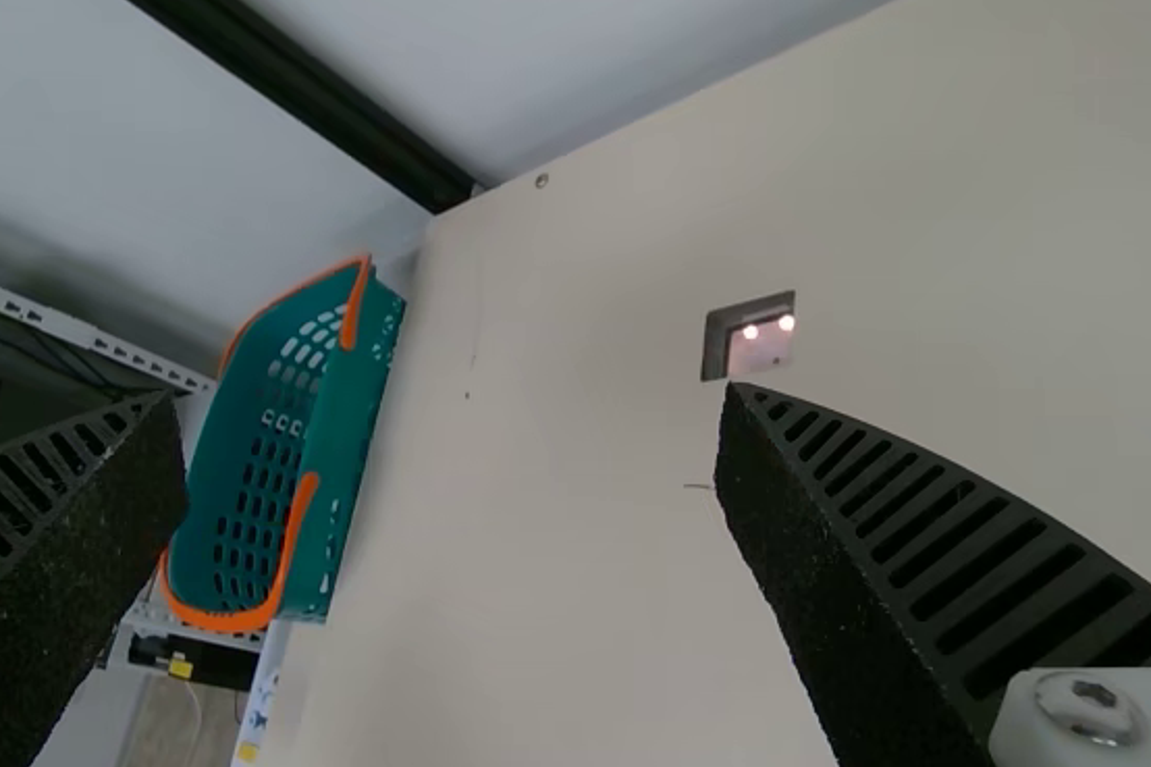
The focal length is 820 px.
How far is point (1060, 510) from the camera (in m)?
0.348
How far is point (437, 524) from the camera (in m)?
0.656
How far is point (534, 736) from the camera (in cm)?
50.9
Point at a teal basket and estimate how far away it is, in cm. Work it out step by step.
Location: (254, 556)
Endpoints: (233, 633), (322, 276)
Size in pixels = √((322 − 233)² + (633 − 276)²) = 368 px
Physical size ≈ 38.5 cm
Distance = focal length × physical size / size in pixels = 820 × 38.5 / 368 = 85.8 cm
